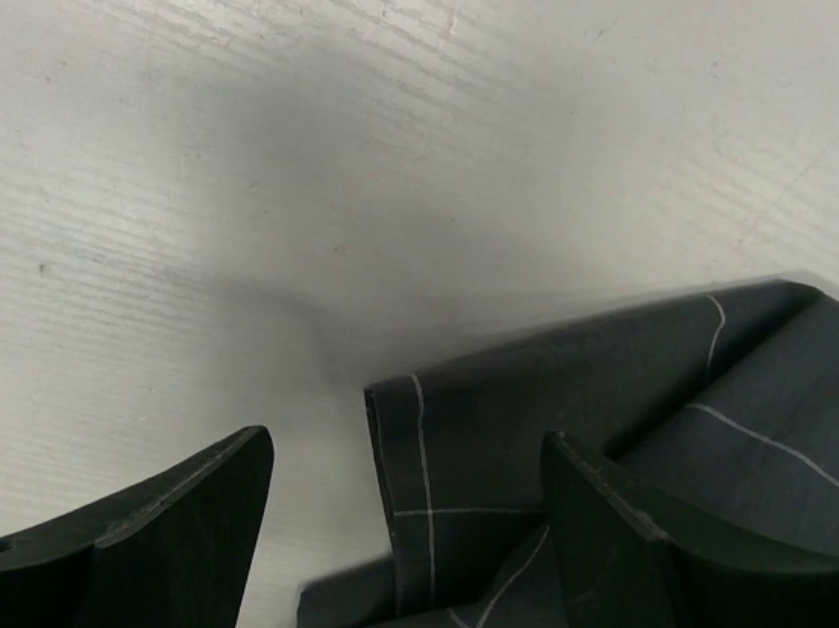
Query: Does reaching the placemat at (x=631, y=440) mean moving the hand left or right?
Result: right
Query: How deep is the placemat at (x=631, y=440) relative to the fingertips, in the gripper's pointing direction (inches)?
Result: 0.9
